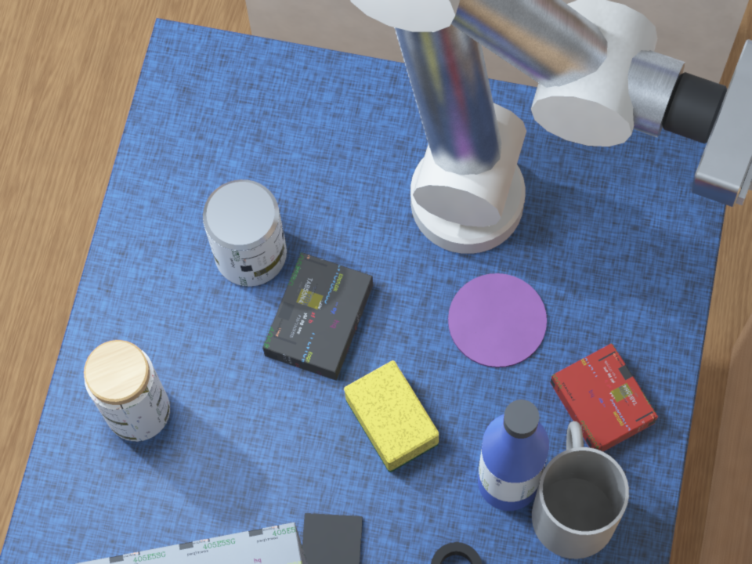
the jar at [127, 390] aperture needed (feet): 0.2
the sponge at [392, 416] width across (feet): 0.2
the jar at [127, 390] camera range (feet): 5.2
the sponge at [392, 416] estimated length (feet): 0.3
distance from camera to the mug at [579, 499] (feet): 5.5
